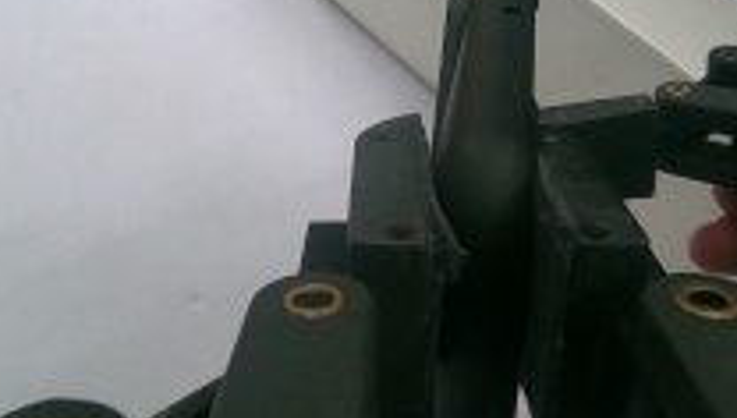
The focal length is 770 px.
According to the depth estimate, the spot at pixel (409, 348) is 7.9 centimeters from the camera.
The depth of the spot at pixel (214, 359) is 25.8 centimeters.
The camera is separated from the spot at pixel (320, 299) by 7.3 centimeters.
